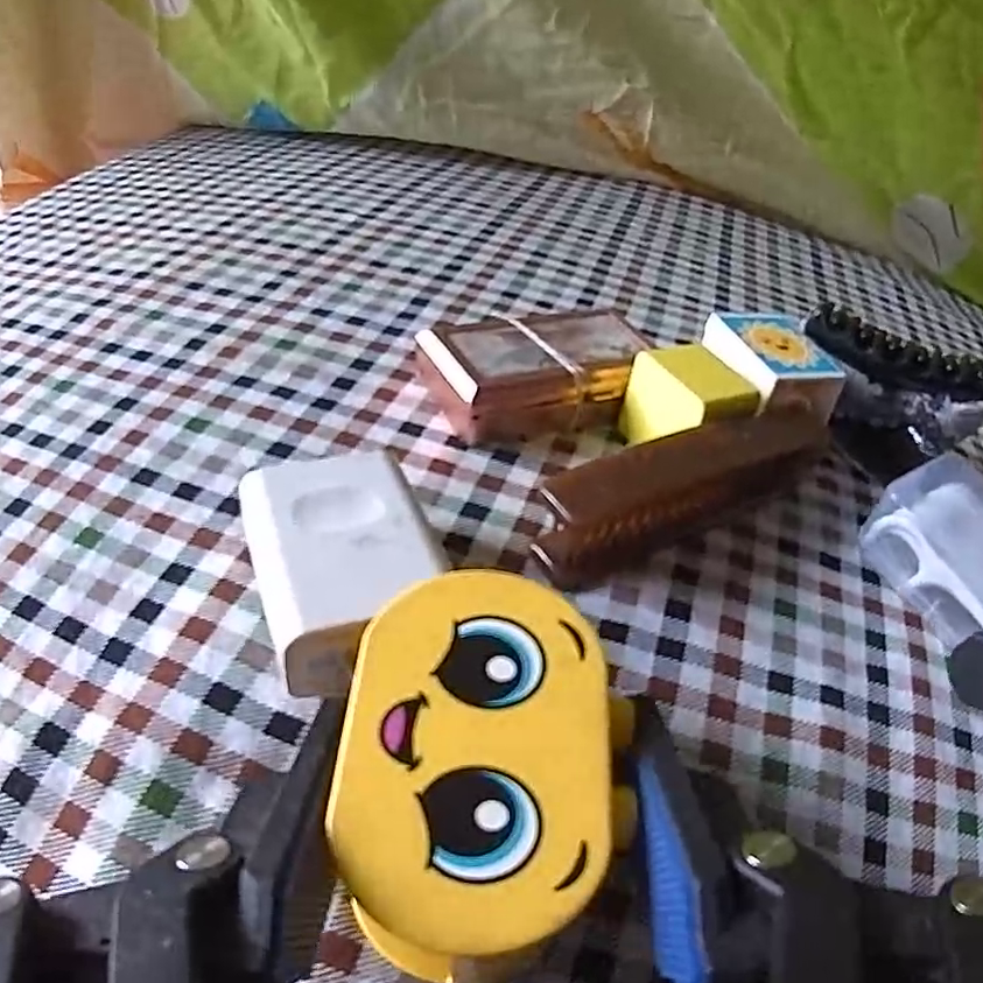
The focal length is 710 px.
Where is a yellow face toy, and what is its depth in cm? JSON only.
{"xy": [470, 784], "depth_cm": 9.2}
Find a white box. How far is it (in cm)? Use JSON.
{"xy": [341, 535], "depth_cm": 13.8}
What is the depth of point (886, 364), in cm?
19.9
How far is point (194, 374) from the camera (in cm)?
20.5
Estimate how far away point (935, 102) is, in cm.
28.7
